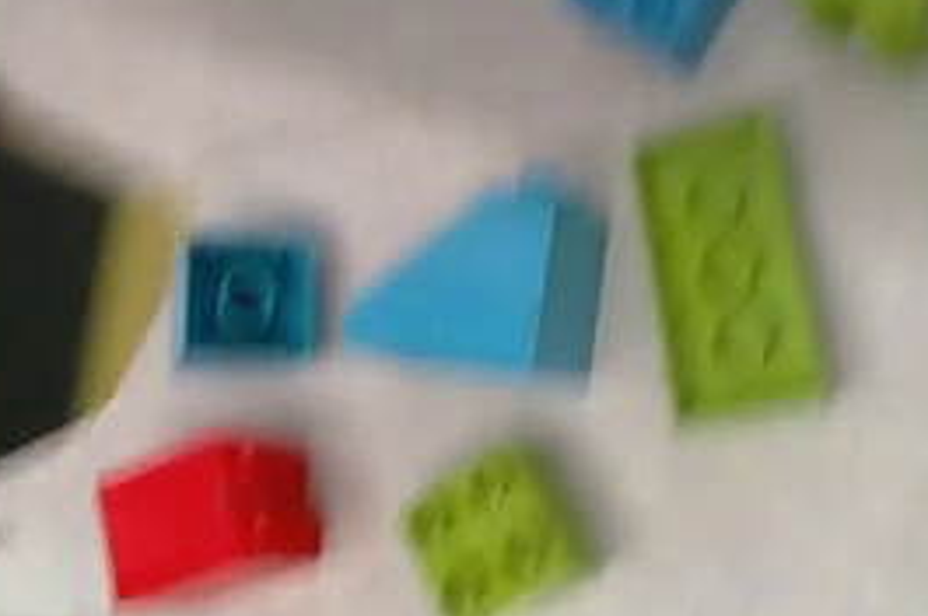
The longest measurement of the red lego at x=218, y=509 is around 0.05 m.
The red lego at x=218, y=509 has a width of 0.03 m.
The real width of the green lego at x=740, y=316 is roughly 0.03 m.
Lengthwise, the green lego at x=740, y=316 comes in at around 0.06 m.
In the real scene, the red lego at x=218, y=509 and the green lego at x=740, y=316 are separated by 0.12 m, point to point.
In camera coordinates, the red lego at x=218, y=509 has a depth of 0.31 m.
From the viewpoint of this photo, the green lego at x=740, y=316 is 0.29 m away.
